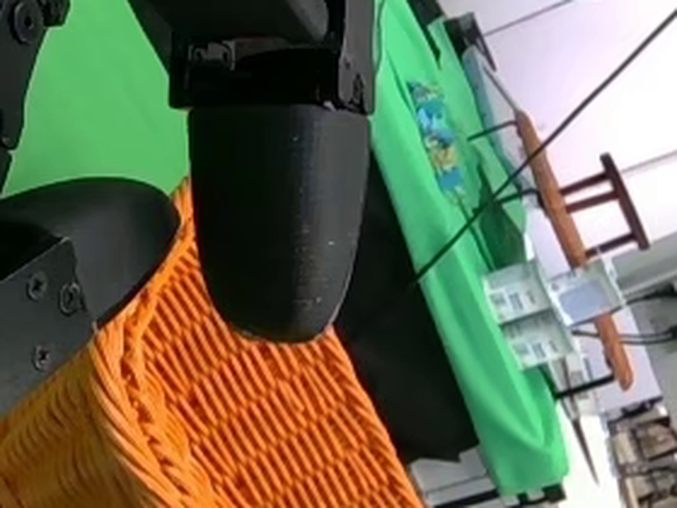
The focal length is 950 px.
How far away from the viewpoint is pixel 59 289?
5.08 inches

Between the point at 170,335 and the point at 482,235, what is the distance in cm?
64.6

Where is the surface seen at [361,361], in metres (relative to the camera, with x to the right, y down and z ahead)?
(0.020, 0.101, 0.940)

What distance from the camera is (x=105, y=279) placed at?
0.141m

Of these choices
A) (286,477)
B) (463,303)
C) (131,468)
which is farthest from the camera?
(463,303)

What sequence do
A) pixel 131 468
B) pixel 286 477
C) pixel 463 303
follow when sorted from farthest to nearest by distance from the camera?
pixel 463 303 > pixel 286 477 > pixel 131 468

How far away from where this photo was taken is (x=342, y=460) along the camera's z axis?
46.9 cm

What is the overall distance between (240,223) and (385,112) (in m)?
0.722

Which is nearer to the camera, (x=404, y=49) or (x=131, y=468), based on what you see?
(x=131, y=468)

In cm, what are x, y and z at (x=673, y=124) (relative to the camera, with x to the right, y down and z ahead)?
(65.0, -25.6, 189.2)

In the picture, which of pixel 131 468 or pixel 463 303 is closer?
pixel 131 468

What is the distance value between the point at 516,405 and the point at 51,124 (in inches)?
24.46

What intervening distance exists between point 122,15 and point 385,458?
30.1cm

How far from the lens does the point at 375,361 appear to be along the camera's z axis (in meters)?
0.941

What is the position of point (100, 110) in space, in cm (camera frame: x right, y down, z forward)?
(-12.7, -7.6, 49.0)

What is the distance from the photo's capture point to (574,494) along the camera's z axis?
121.5 cm

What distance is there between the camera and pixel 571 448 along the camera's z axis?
1.348 meters

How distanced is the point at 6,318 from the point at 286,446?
34.8 cm

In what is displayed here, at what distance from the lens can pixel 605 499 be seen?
1.488 m

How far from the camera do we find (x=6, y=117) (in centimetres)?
15.6

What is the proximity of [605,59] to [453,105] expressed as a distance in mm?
797

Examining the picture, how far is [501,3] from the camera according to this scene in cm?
186.2

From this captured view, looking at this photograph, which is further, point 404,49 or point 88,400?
point 404,49
